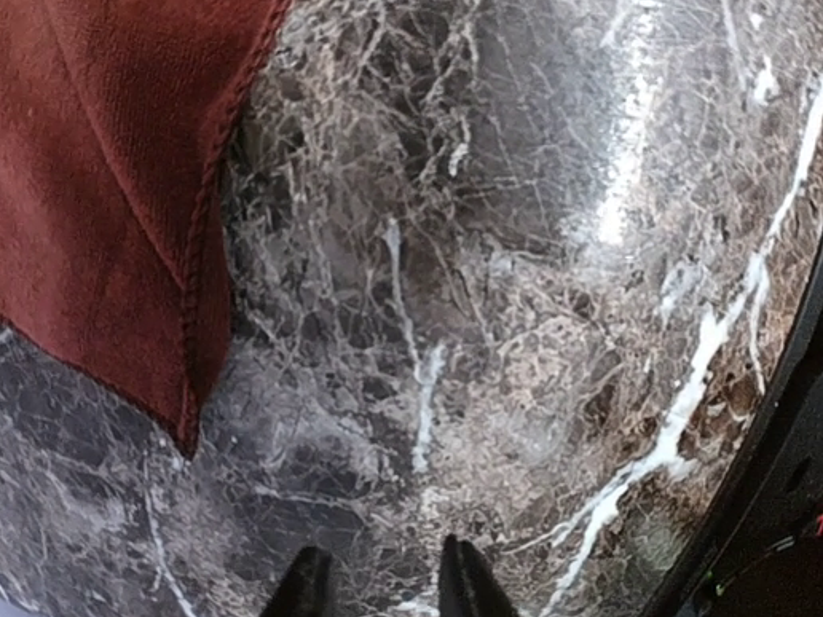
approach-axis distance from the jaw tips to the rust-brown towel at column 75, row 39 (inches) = 2.9
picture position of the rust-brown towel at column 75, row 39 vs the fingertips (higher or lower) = higher
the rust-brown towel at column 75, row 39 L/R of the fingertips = left
